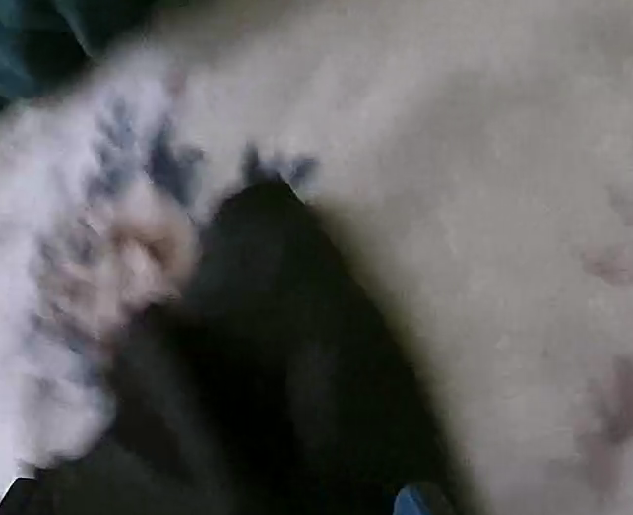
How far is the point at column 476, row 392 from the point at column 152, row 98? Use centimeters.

Looks like 24.7cm.

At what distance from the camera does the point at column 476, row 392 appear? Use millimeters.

The point at column 476, row 392 sits about 198mm away.

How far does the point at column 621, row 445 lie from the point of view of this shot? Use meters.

The camera is 0.163m from the point at column 621, row 445.

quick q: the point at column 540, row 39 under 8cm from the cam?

no

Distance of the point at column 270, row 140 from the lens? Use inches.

It's 11.0in away.

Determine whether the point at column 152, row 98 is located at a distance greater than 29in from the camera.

no

